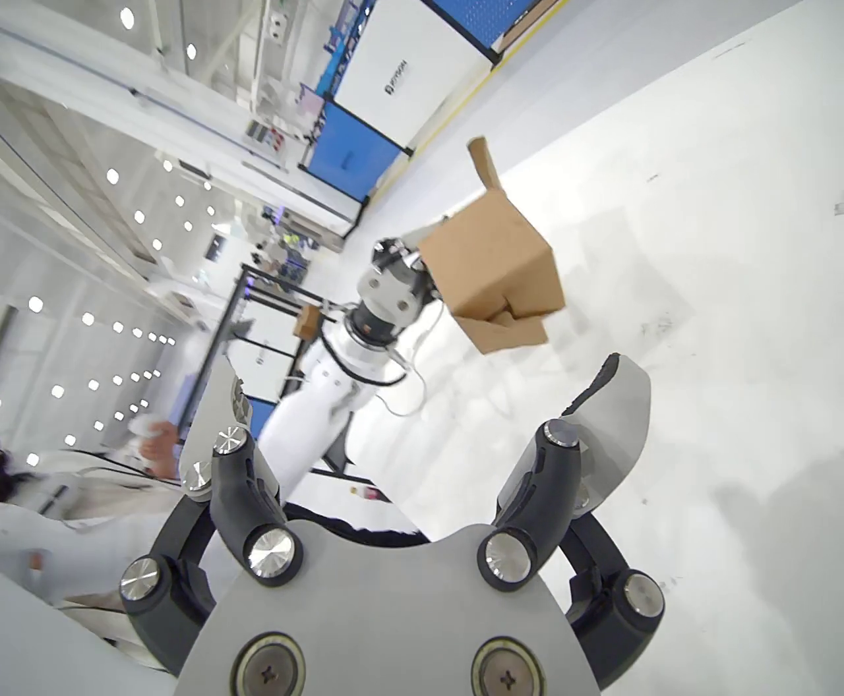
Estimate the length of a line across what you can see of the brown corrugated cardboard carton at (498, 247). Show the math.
Physical span: about 8.3 cm
Opposite edges: (436, 285), (532, 227)
Apparent span = sqrt((532 - 436)^2 + (285 - 227)^2) = 112 px
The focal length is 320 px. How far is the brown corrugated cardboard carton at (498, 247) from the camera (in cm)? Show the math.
Distance from the camera = focal length * physical span / apparent span = 320 * 8.3 / 112 = 23.7 cm
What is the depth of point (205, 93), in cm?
285.5
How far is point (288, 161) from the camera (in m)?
3.599
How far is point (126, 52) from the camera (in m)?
2.364
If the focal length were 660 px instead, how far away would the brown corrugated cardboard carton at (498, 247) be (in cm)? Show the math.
Distance from the camera = focal length * physical span / apparent span = 660 * 8.3 / 112 = 48.9 cm
